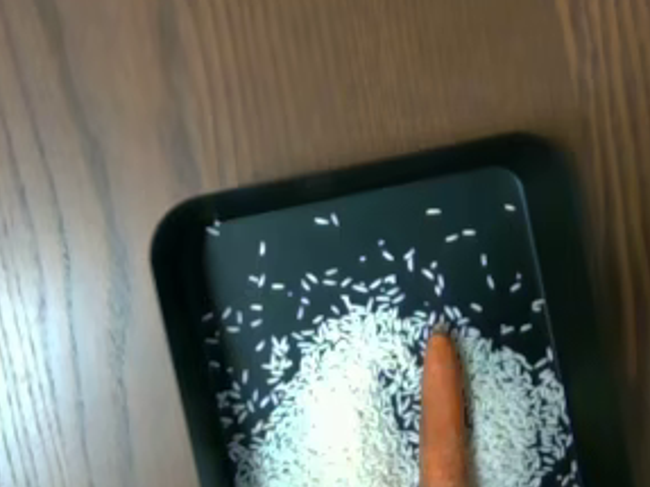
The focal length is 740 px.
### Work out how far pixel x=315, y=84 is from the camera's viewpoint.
The camera is 36.0 centimetres from pixel x=315, y=84.

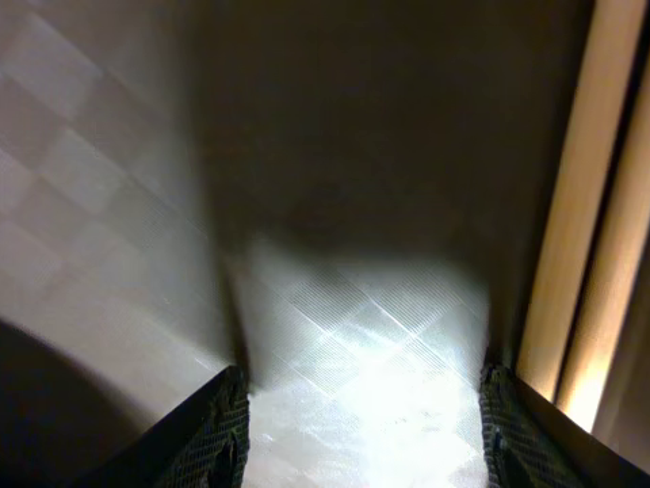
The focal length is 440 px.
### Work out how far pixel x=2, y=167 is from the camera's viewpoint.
The camera is 8.7 centimetres from pixel x=2, y=167.

